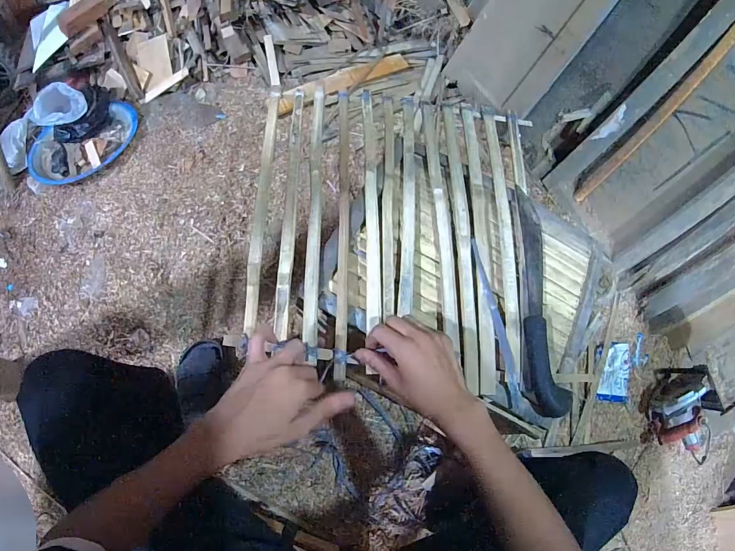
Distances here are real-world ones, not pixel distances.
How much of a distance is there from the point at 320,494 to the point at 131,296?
0.621 m

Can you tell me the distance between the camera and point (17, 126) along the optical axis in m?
0.924

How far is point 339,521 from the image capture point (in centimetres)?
70.3

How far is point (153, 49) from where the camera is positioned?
1020mm

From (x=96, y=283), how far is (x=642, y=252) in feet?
4.815

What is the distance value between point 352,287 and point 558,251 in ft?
1.123

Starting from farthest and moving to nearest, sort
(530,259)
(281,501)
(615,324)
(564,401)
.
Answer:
(615,324)
(281,501)
(530,259)
(564,401)

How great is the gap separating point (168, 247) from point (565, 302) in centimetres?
85.9

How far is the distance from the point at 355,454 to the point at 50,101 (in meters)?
1.227

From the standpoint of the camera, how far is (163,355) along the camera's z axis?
0.770m

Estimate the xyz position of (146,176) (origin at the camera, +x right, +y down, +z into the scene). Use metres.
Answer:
(-0.613, -0.289, 0.979)

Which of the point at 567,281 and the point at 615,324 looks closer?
the point at 567,281

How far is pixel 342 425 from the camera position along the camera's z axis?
0.772m

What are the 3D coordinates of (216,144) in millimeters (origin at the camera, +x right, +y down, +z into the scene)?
(-423, -381, 1041)

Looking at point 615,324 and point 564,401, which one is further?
point 615,324

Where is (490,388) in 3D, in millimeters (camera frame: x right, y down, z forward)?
(162, 143, 486)

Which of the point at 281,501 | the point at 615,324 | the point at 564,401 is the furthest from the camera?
the point at 615,324

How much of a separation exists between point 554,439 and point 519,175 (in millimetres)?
625

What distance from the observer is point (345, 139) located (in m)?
0.635

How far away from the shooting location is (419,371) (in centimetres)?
39.5

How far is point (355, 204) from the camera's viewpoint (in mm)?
573

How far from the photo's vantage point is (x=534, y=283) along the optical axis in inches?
21.23

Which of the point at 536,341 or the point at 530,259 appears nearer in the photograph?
the point at 536,341
